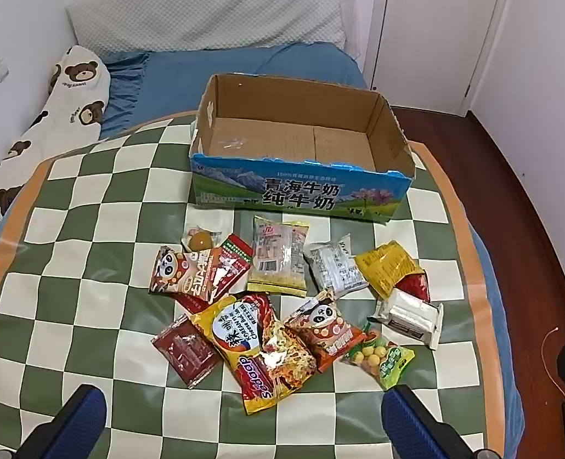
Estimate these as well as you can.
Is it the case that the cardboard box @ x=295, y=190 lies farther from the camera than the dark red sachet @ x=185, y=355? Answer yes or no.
yes
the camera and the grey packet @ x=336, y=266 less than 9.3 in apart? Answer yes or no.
no
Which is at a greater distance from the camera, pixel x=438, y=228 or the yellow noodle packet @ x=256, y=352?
pixel x=438, y=228
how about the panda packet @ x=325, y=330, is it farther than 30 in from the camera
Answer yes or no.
no
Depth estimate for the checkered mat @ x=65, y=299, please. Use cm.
approximately 44.9 cm
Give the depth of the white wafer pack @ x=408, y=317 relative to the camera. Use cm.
approximately 48.4 cm
